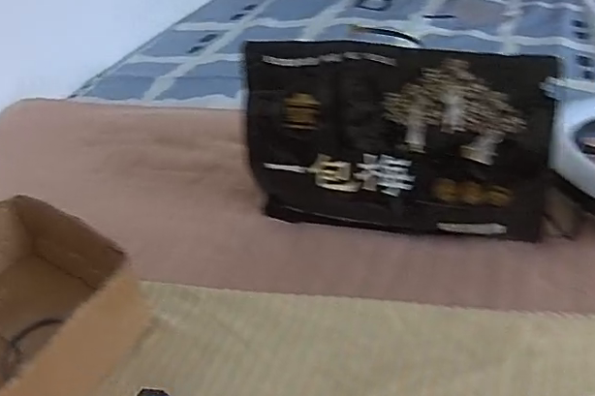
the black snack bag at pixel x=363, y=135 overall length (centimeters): 23
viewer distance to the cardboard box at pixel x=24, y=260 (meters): 0.44
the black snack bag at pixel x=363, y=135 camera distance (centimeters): 43
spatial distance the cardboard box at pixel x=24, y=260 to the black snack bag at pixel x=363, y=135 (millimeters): 299
